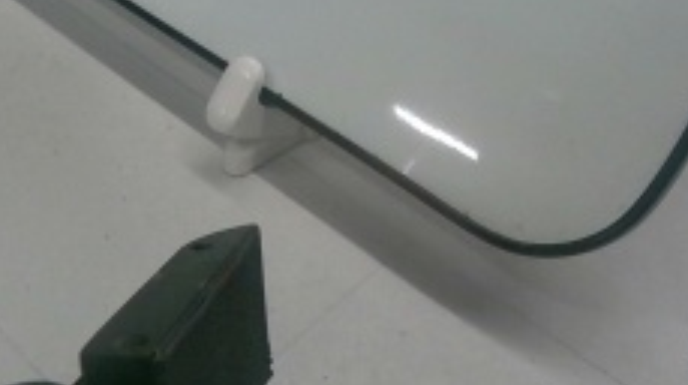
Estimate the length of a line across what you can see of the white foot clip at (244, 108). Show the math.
True size ~ 2.9 cm
Endpoints: (224, 73), (272, 156)
Size in the image = sqrt((272 - 224)**2 + (156 - 73)**2) = 96 px
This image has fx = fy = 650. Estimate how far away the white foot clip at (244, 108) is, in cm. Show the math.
Distance = focal length * true size / size in the image = 650 * 2.9 / 96 = 19.6 cm
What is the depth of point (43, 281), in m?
0.173
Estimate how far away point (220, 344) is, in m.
0.080
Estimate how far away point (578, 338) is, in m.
0.175
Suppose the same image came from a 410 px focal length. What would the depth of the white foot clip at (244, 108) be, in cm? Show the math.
Distance = focal length * true size / size in the image = 410 * 2.9 / 96 = 12.4 cm
